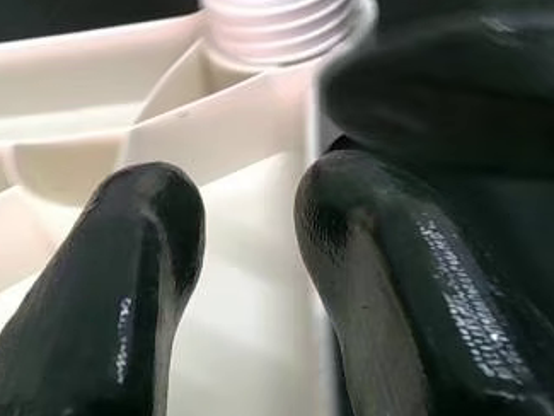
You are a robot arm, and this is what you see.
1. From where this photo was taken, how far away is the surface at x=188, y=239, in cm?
It's 9.0 cm away.
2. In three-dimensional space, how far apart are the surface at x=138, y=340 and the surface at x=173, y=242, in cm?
Roughly 1.9 cm in a straight line.
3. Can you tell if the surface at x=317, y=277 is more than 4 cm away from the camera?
yep
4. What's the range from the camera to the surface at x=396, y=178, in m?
The surface at x=396, y=178 sits about 0.085 m away.
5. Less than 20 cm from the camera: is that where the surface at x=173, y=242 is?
yep
